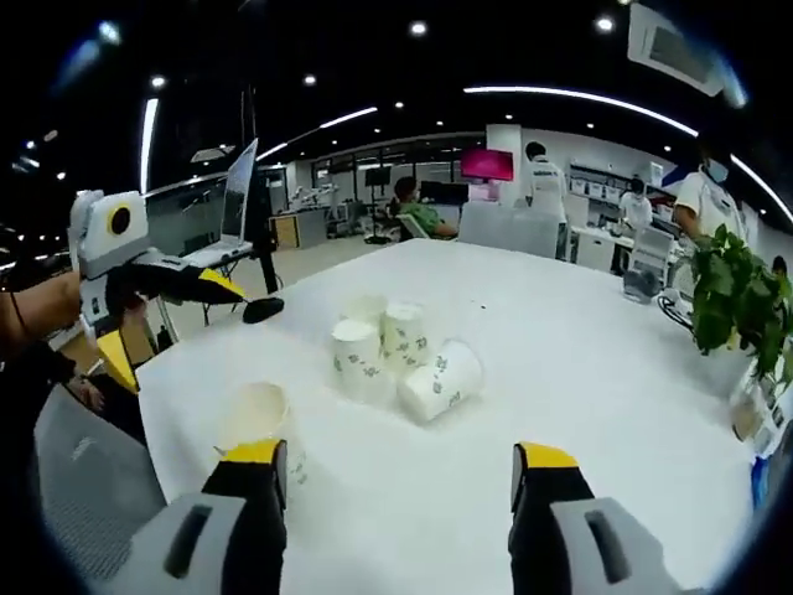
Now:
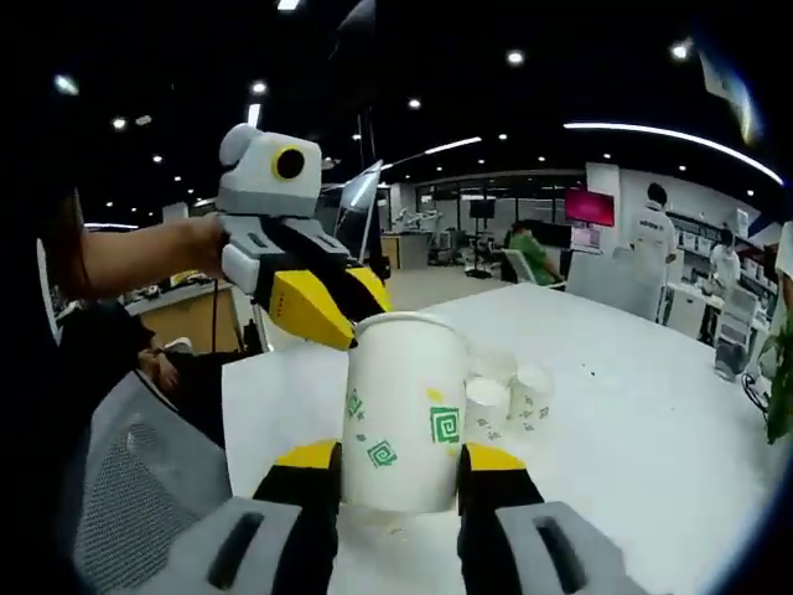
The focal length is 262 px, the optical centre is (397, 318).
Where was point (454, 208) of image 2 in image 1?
[350, 180]
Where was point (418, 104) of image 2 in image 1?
[313, 81]
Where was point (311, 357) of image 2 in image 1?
[209, 338]
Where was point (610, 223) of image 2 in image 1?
[509, 178]
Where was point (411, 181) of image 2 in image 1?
[307, 158]
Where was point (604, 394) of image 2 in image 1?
[496, 325]
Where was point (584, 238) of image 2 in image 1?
[481, 194]
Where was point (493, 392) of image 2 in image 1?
[356, 327]
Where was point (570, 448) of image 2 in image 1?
[462, 376]
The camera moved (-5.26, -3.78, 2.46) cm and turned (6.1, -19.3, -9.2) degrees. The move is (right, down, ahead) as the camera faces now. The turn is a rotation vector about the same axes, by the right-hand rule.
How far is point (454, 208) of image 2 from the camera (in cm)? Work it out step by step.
In image 1: (350, 180)
Lens distortion: too large to triangulate
Depth by eye ≈ 529.0 cm
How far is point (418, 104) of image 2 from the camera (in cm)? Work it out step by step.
In image 1: (313, 81)
Lens distortion: too large to triangulate
Depth by eye ≈ 253.2 cm
